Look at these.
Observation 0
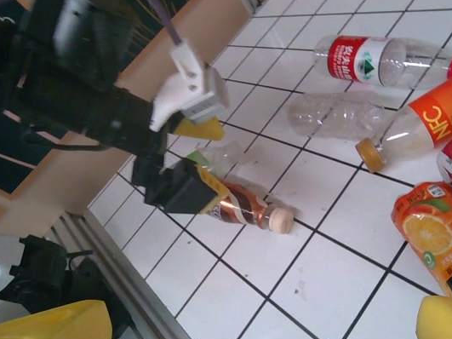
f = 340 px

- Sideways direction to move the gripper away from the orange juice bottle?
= left
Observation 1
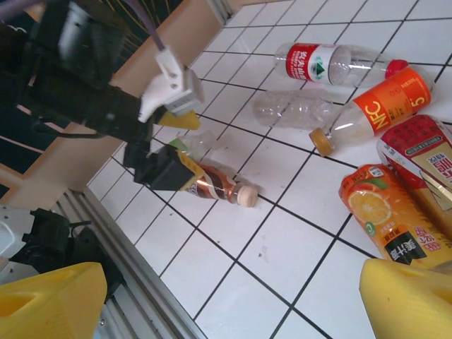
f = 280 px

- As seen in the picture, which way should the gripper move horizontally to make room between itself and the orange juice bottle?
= left
